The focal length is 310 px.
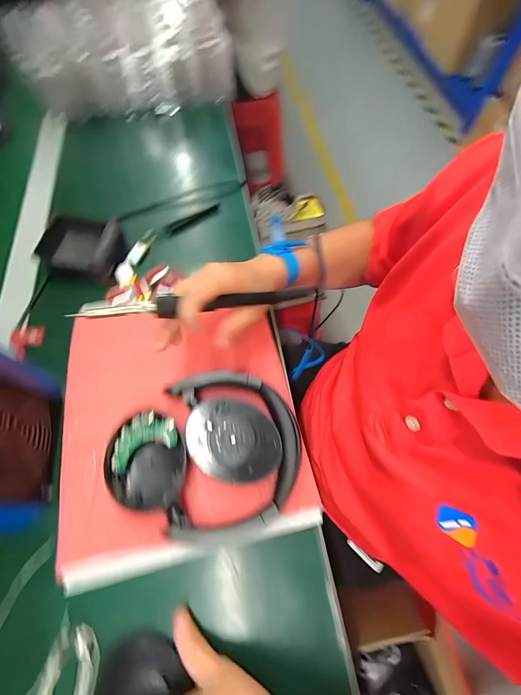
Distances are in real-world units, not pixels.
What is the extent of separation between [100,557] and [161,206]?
45.1cm

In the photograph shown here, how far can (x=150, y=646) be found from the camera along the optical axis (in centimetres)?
25.2

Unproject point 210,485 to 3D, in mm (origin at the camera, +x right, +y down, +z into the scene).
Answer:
(-46, 127, 287)

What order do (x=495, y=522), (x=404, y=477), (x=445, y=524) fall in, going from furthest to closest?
(x=404, y=477), (x=445, y=524), (x=495, y=522)

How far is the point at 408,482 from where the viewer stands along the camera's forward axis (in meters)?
0.258

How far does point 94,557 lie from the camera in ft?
0.880

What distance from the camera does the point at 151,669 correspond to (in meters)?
0.241

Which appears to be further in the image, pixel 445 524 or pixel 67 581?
pixel 67 581

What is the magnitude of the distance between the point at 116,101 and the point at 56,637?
0.894 m

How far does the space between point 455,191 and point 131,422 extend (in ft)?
1.136

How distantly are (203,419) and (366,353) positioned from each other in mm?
180

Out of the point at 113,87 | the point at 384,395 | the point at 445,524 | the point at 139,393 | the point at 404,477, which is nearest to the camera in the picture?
the point at 445,524

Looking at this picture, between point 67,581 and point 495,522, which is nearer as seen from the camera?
point 495,522

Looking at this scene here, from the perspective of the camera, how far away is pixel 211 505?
0.912ft

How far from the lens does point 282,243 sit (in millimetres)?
351

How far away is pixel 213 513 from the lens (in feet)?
0.900

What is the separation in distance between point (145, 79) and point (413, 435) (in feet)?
2.344

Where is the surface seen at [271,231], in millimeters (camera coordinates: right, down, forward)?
(23, -242, 655)

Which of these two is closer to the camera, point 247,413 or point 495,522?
point 495,522

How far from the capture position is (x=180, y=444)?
11.74 inches

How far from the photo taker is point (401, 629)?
22.84 inches

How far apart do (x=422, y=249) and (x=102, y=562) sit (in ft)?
1.259

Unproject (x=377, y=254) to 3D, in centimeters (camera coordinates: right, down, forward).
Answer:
(13.3, -10.6, 35.6)
